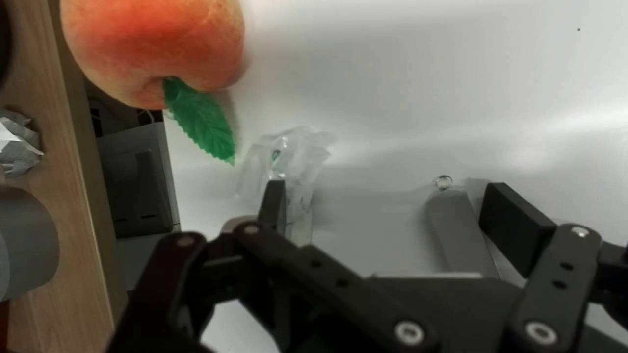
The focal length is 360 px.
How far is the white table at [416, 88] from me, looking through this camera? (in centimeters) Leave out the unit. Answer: 16.0
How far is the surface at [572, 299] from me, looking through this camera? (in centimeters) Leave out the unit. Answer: 7.8
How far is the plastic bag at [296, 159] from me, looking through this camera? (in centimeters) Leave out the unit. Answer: 18.3
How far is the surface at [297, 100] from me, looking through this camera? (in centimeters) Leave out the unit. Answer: 18.0
